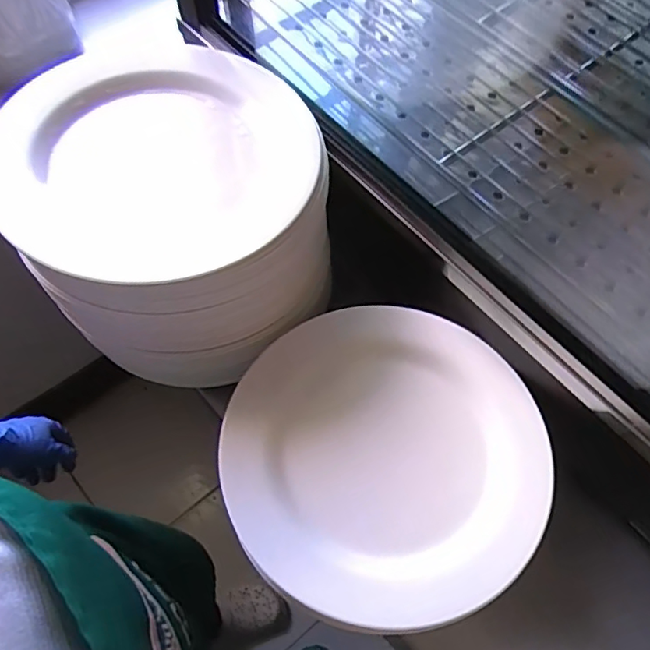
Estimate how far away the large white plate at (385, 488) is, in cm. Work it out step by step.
Endpoints: (217, 470), (554, 470)
Physical size ≈ 25.9 cm
Size in the image = 554 − 217 = 337 px
Focal length ≈ 540 px
Depth = focal length × physical size / size in the image = 540 × 25.9 / 337 = 41.5 cm
